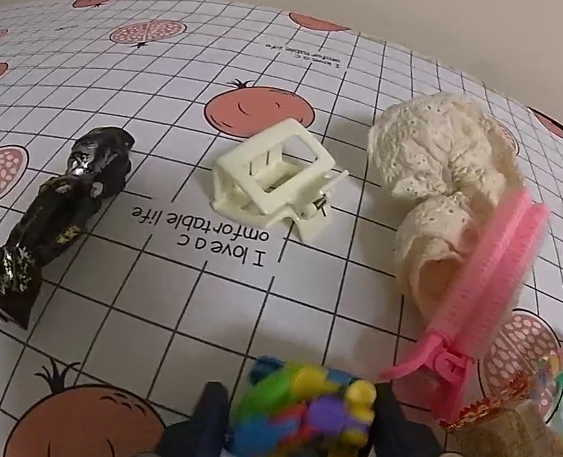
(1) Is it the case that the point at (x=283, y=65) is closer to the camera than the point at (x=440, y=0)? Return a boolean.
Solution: True
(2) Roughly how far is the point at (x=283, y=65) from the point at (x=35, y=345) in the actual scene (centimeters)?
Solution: Around 26 centimetres.
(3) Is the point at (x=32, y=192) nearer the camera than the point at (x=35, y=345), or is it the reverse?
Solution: The point at (x=35, y=345).
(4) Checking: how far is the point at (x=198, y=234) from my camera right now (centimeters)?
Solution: Around 17 centimetres.
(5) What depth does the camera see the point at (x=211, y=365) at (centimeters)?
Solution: Around 13 centimetres.
